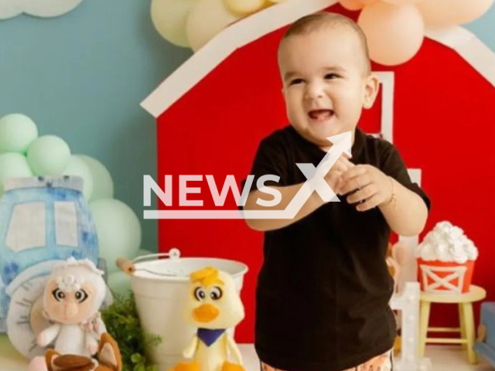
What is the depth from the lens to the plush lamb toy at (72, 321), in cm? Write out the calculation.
Opposite edges: (65, 260), (47, 370)
Actual size across the line of sight ≈ 25.5 cm
Size in pixels = √((65 − 47)² + (370 − 260)²) = 111 px
Focal length ≈ 710 px
Distance = focal length × actual size / size in pixels = 710 × 25.5 / 111 = 163.1 cm
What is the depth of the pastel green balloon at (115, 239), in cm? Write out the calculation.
Opposite edges: (100, 199), (115, 270)
Actual size across the line of sight ≈ 19.1 cm
Size in pixels = √((115 − 100)² + (270 − 199)²) = 73 px
Distance = focal length × actual size / size in pixels = 710 × 19.1 / 73 = 185.8 cm
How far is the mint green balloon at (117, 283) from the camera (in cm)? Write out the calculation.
Opposite edges: (119, 270), (119, 296)
Actual size across the line of sight ≈ 6.7 cm
Size in pixels = 296 − 270 = 26 px
Distance = focal length × actual size / size in pixels = 710 × 6.7 / 26 = 183.0 cm
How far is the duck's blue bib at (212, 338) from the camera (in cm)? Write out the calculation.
Opposite edges: (196, 331), (224, 332)
Actual size across the line of sight ≈ 5.8 cm
Size in pixels = √((224 − 196)² + (332 − 331)²) = 28 px
Distance = focal length × actual size / size in pixels = 710 × 5.8 / 28 = 147.1 cm
